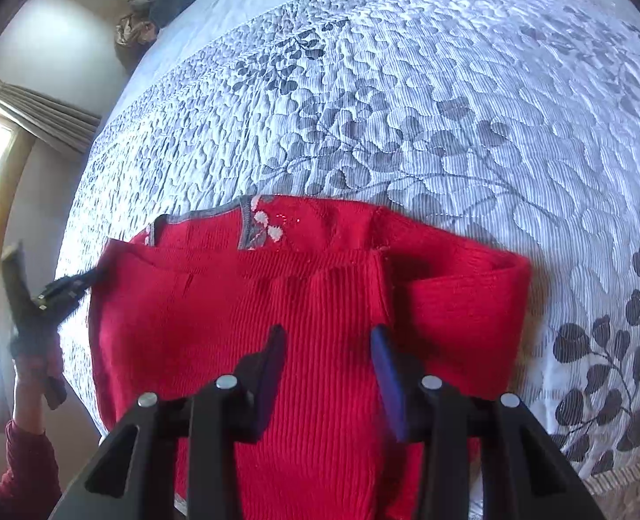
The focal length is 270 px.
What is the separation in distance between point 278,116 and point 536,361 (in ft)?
0.965

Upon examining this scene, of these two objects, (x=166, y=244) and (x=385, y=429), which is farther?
(x=166, y=244)

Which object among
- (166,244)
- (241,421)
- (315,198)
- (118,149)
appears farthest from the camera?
(118,149)

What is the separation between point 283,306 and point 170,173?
0.982 feet

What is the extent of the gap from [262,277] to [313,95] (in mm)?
187

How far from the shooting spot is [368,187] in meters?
0.177

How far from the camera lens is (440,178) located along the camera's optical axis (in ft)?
0.486

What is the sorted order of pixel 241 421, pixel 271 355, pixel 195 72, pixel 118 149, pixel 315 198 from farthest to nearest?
pixel 118 149 → pixel 195 72 → pixel 315 198 → pixel 271 355 → pixel 241 421

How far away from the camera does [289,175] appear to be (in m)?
0.216

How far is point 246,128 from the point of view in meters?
0.275

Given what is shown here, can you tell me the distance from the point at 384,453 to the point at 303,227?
0.148m

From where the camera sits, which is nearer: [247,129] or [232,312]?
[232,312]

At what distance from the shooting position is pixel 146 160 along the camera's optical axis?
15.07 inches

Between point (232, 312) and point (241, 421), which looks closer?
point (241, 421)

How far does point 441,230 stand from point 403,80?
0.142 m

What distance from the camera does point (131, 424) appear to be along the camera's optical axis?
2.09 inches

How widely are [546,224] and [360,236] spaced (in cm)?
11.2

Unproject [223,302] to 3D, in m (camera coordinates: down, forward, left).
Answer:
(0.030, 0.187, 0.070)

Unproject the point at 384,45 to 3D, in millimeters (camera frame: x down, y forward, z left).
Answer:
(-219, 204, -63)

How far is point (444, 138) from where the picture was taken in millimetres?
153

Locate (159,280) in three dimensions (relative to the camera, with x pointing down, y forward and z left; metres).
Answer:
(0.019, 0.233, 0.159)

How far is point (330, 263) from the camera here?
0.162 meters

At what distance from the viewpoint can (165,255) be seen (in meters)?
0.253
